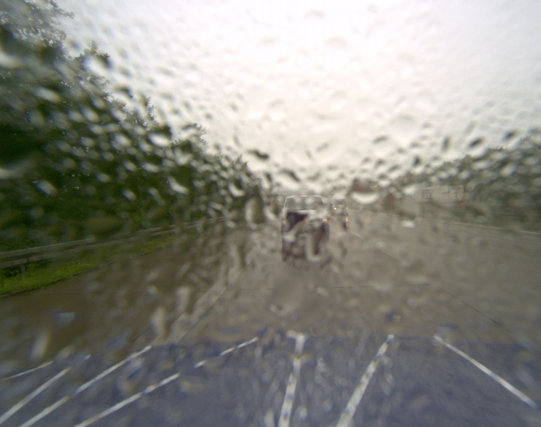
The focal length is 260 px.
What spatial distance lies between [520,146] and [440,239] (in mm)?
53975

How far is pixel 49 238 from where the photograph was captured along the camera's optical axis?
10.9 meters

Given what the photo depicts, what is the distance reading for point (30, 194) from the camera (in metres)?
10.4

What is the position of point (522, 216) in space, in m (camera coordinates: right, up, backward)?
(12.98, -0.16, -11.67)

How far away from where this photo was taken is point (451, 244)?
8.78m

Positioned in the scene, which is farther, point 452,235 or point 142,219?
point 142,219

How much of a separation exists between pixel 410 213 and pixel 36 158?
2713 cm

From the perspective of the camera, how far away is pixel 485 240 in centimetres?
897

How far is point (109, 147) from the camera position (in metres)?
13.9

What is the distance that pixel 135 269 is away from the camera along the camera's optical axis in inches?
301

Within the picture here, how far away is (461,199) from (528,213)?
2861 cm

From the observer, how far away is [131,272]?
285 inches

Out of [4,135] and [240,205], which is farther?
[240,205]

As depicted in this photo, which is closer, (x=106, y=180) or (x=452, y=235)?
(x=452, y=235)

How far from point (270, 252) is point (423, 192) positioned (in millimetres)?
47541

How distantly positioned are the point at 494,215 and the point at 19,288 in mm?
19010

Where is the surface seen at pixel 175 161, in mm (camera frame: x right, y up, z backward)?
(-7453, 4188, -22030)

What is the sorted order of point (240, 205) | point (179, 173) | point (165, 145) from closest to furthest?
point (165, 145), point (179, 173), point (240, 205)

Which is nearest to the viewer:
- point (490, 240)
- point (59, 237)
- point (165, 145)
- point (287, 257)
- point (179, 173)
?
point (287, 257)

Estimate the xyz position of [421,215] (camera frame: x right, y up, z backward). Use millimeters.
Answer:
(14117, -163, -22347)

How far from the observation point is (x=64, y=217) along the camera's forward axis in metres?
11.5

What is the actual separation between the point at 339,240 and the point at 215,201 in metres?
20.6

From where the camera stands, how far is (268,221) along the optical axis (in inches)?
948
